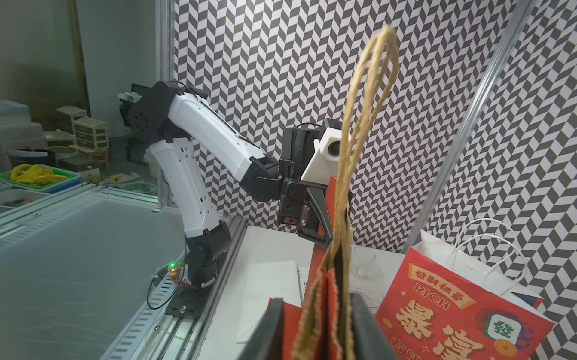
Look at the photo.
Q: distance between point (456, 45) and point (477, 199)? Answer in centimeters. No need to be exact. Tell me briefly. Around 46 centimeters, point to point.
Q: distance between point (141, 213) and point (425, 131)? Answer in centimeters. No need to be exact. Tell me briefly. Around 101 centimeters, point to point.
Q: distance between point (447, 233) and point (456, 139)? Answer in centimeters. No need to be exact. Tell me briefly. Around 31 centimeters, point to point.
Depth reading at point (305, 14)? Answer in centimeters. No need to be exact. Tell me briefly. Estimated at 58 centimeters.
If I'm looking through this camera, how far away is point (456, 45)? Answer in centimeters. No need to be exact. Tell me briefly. It's roughly 63 centimeters from the lens.
